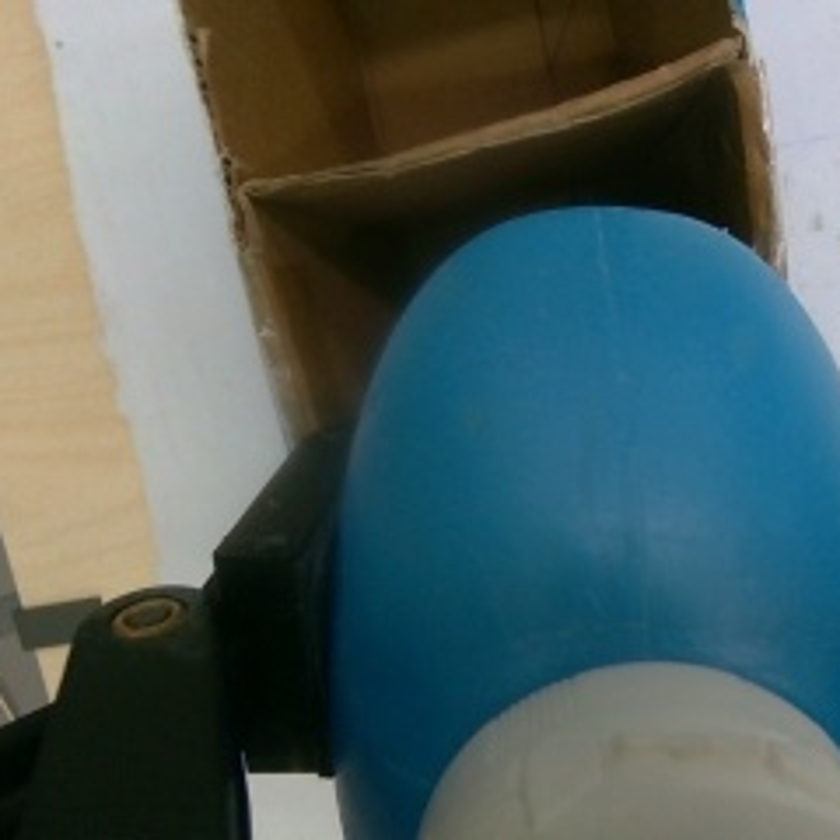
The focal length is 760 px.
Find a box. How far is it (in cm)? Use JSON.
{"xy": [418, 117], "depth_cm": 29.8}
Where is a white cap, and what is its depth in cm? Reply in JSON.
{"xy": [652, 750], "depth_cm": 5.3}
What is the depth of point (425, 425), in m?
0.079
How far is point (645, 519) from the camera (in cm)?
6.8
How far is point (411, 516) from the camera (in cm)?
7.4
